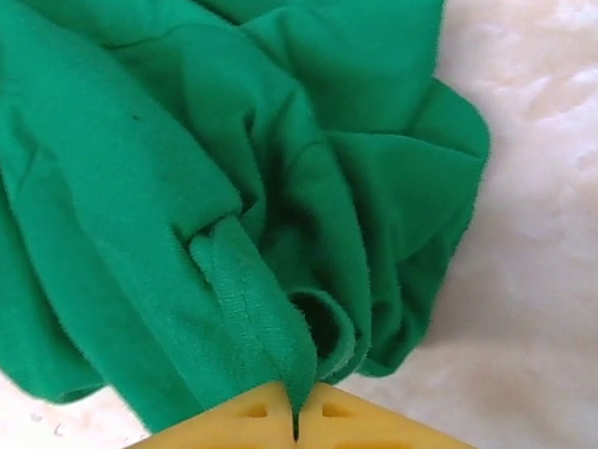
<question>How far are the surface at <187, 440> and the surface at <543, 243> from each other?</question>
<answer>The segment joining the surface at <187, 440> and the surface at <543, 243> has a length of 16.4 cm.</answer>
<question>Order the surface at <54, 340> and the surface at <555, 20> by distance to the camera: which is closest?</question>
<answer>The nearer to the camera, of the surface at <54, 340> and the surface at <555, 20>, is the surface at <54, 340>.</answer>
<question>Which is nearest the camera out of the surface at <286, 112> and the surface at <187, 440>?</question>
<answer>Depth-wise, of the surface at <286, 112> and the surface at <187, 440>, the nearer is the surface at <187, 440>.</answer>
<question>Which one is more distant from the lens: the surface at <543, 243> or the surface at <8, 437>?</question>
<answer>From the camera's viewpoint, the farther of the surface at <543, 243> and the surface at <8, 437> is the surface at <8, 437>.</answer>
